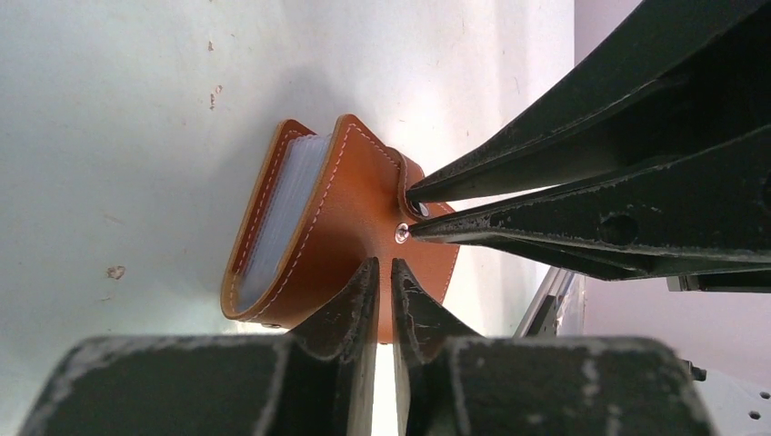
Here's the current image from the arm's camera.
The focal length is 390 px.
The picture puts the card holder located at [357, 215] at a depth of 5.4 inches.
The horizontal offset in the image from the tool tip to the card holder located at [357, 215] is 0.3 inches left.
